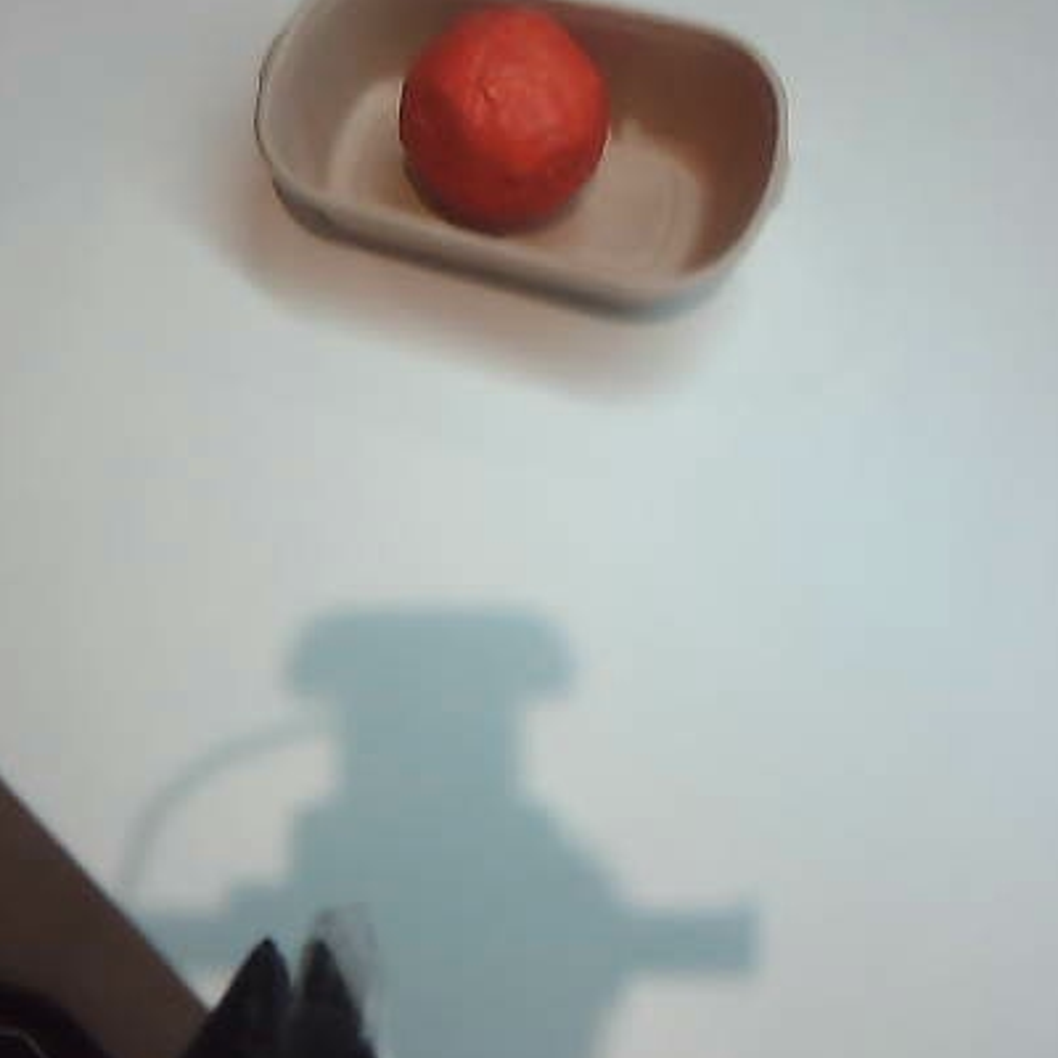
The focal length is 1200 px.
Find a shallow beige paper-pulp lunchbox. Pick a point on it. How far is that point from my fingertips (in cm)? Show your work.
Where the fingertips would meet: at (302, 964), depth ≈ 9.6 cm
Shallow beige paper-pulp lunchbox: at (673, 207), depth ≈ 46.5 cm
Ahead = object depth - fingertip depth = 46.5 - 9.6 = 36.9 cm
Right of the fingertips ≈ 10.9 cm
Down from the fingertips ≈ -14.9 cm
Straight-line distance = √(ahead² + right² + down²) = √(36.9² + 10.9² + (-14.9)²) = 41.3 cm
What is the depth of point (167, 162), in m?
0.49
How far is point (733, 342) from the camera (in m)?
0.45
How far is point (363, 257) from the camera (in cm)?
46.9
